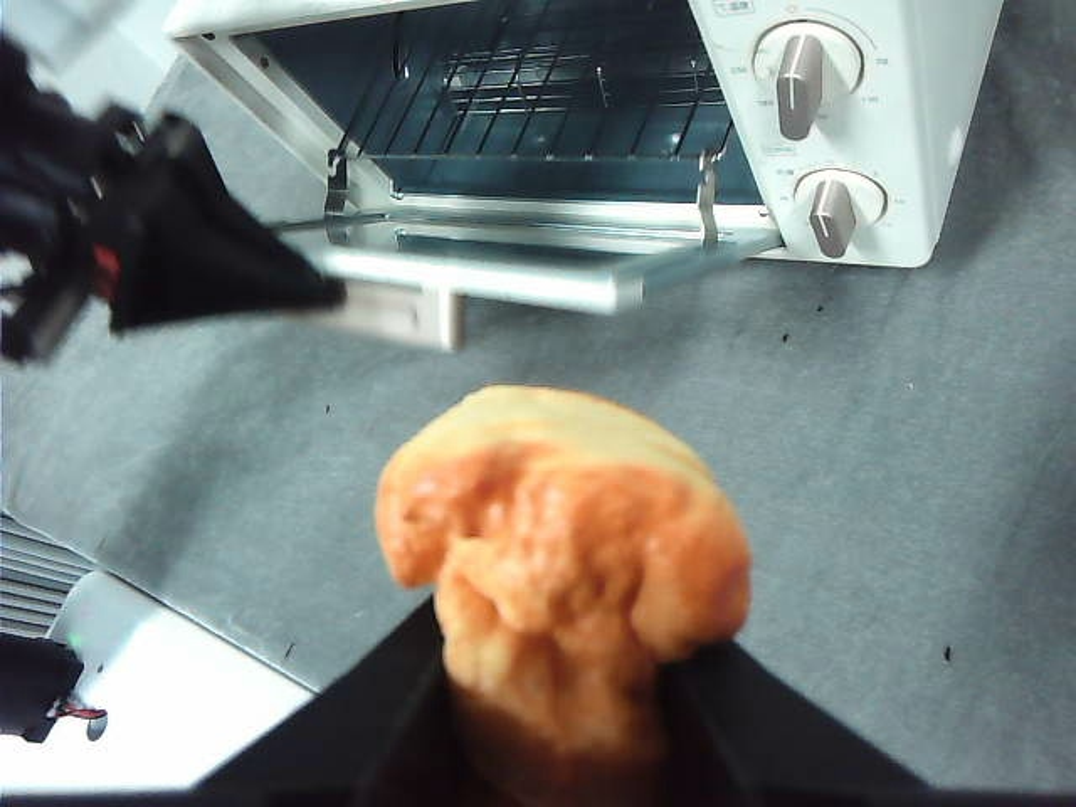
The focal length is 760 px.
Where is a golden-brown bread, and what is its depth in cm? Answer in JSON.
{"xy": [580, 545], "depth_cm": 7.8}
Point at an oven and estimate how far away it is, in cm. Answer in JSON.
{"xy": [737, 93], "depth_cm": 27.9}
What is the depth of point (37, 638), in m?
0.521
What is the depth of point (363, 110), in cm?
48.1
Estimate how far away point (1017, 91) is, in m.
0.381
